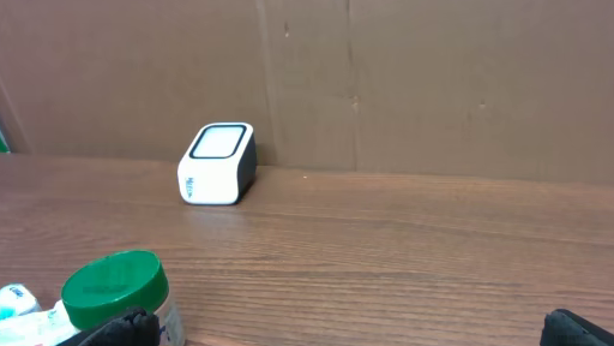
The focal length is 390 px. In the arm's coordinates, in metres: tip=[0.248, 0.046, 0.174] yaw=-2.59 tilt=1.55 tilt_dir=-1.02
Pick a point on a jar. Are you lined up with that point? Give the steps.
Jar: pixel (119, 282)
Where the gripper would land if it went straight down: below the picture
Gap right in the picture ≈ -0.177 m
Gap up in the picture ≈ 0.149 m
Picture right, in the arm's axes = (cos(yaw), sin(yaw)) = (cos(-2.59), sin(-2.59)) = (-0.852, -0.524)
Picture up, in the arm's axes = (-sin(yaw), cos(yaw)) = (0.524, -0.852)
Move = gap right × picture right + gap up × picture up = -0.177 × (-0.852, -0.524) + 0.149 × (0.524, -0.852) = (0.229, -0.034) m
New position = tip + move = (0.248, 0.046) + (0.229, -0.034) = (0.477, 0.012) m
Distance to move = √(0.229² + (-0.034)²) = 0.232 m
Lined up (within 0.02 m)? 0.232 ≥ 0.02, so no
